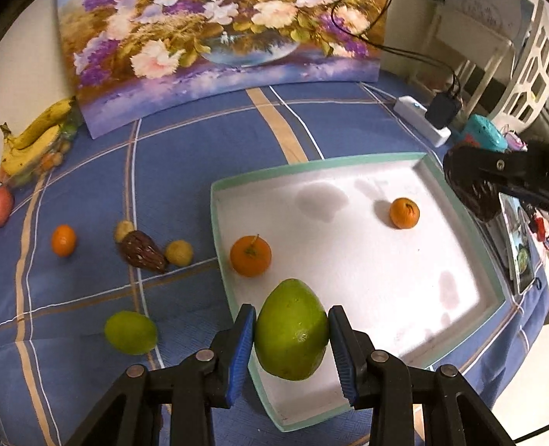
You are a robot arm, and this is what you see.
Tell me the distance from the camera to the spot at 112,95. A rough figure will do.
28cm
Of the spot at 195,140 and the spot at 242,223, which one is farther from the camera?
the spot at 195,140
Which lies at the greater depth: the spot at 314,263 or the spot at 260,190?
the spot at 260,190
